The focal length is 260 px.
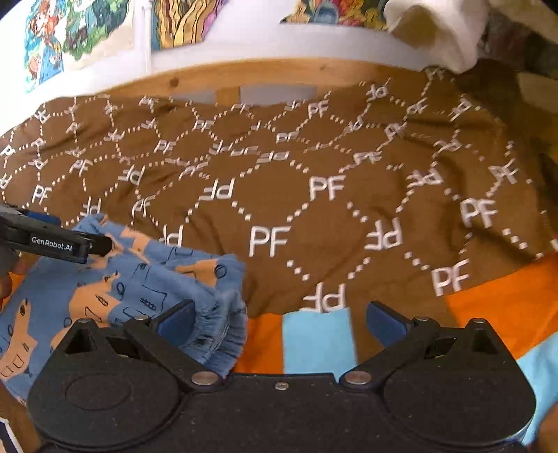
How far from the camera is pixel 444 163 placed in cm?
20.7

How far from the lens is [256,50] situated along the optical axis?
42.8cm

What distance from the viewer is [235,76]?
409mm

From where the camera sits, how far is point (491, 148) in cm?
18.8

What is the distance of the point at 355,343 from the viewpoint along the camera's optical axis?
153mm

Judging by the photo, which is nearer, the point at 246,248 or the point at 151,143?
the point at 246,248

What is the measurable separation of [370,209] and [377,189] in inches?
0.92

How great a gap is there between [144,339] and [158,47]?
621mm

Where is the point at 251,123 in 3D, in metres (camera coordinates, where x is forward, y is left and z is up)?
(0.399, 0.050, 0.194)

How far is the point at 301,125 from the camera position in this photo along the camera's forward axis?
368 millimetres

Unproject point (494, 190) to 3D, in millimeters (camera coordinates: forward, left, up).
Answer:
(165, -182, 44)

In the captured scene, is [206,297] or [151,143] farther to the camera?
[151,143]

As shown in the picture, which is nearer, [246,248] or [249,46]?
[246,248]

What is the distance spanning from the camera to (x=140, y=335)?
73mm

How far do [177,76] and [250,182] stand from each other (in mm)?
354

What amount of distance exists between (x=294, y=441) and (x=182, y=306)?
90 millimetres

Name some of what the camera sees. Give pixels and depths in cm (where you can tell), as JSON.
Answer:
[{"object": "pants", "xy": [139, 282], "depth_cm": 15.6}, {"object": "cream cloth", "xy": [439, 31]}]

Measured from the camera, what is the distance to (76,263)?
0.171m
